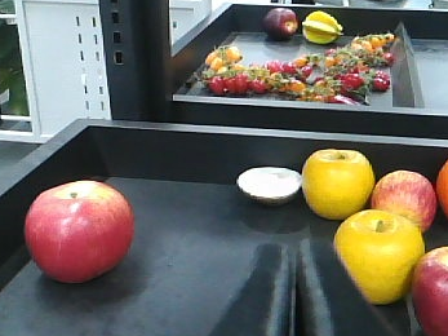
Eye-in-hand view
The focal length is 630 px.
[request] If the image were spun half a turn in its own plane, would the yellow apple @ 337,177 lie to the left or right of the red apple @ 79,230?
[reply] Left.
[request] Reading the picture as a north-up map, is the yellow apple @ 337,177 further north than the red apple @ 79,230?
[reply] Yes.
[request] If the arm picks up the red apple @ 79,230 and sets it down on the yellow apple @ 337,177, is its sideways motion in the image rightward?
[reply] Yes.
